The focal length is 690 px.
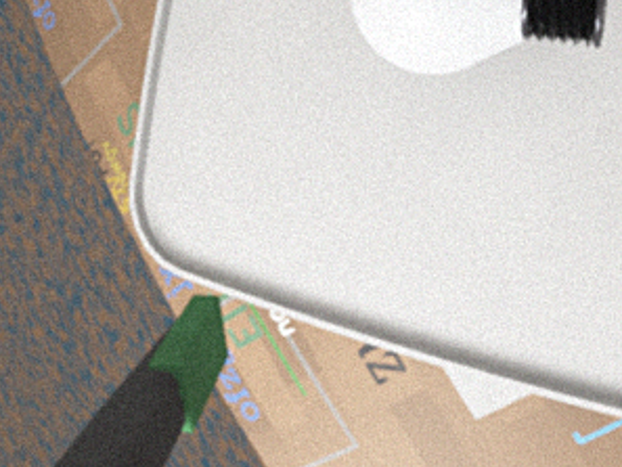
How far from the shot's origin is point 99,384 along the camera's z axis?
172.2 cm

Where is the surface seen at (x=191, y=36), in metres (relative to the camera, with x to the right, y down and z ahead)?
(-0.056, -0.089, 0.304)

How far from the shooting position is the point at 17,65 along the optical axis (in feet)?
5.54

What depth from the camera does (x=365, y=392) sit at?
0.975ft

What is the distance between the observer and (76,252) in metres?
1.68

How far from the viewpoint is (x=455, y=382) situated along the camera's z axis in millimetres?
278

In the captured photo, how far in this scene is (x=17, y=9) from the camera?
5.467ft

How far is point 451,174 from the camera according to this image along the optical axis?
261 mm

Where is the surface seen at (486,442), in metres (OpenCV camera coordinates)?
(0.072, 0.090, 0.276)

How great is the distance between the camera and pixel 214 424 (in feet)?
5.15

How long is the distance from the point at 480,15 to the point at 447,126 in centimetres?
6.3

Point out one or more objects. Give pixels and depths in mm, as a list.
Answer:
- tray (543,147): 244 mm
